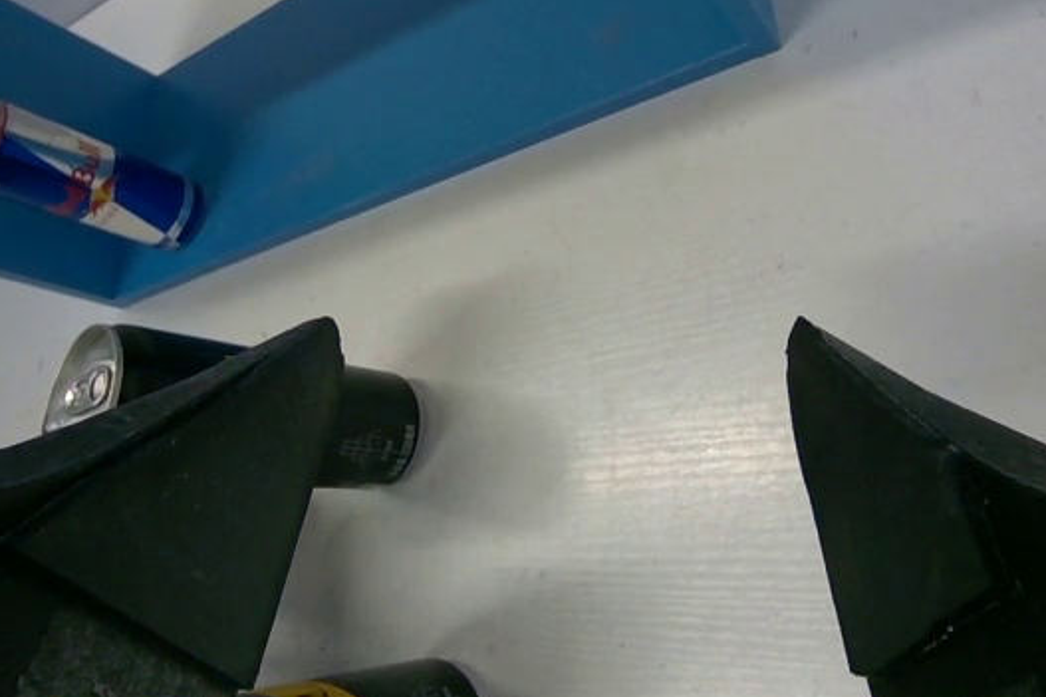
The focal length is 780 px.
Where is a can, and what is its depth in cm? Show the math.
Position in the image: (66, 173)
Edge pixels: (62, 216), (89, 137)
Apparent span = √((89 − 62)² + (216 − 137)²) = 83 px
Actual span ≈ 5.1 cm
Depth = focal length × actual span / apparent span = 780 × 5.1 / 83 = 47.9 cm
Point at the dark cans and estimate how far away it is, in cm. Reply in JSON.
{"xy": [366, 419], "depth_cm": 34.7}
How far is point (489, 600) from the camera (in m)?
0.333
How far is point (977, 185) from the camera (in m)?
0.284
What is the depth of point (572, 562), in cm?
31.8
